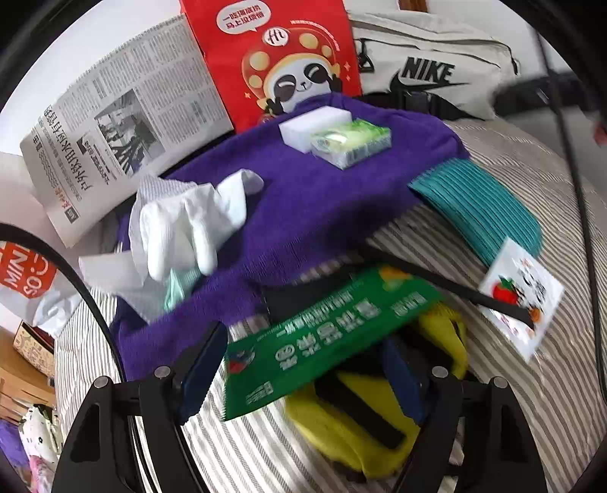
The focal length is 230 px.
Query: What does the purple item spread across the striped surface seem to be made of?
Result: It seems to be made of soft knitted or woven fabric.
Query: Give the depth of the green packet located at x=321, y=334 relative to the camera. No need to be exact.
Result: About 11cm.
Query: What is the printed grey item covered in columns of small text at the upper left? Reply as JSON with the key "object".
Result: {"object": "newspaper"}
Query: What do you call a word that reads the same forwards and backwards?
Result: A palindrome
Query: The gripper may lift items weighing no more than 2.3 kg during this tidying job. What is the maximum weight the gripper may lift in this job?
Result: 2.3 kg
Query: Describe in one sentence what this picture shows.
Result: A black gripper reaches over a striped fabric surface cluttered with a purple cloth, a white glove, a green packet, a newspaper, a red bag with a cartoon animal and a pale sports bag.
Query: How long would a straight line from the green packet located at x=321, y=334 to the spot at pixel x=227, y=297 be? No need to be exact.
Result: Close to 6cm.
